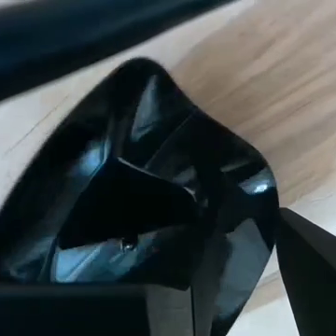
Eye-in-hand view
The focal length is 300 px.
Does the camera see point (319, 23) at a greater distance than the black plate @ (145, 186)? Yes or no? No.
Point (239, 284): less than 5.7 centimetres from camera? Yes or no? No.
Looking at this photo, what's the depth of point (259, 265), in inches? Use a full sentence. From the viewpoint of this photo, point (259, 265) is 4.4 inches away.
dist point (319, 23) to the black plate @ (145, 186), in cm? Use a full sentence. The real-world distance between point (319, 23) and the black plate @ (145, 186) is approximately 7.8 centimetres.
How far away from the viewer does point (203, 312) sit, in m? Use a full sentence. Point (203, 312) sits 0.072 metres from the camera.
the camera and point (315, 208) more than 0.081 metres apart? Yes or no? Yes.
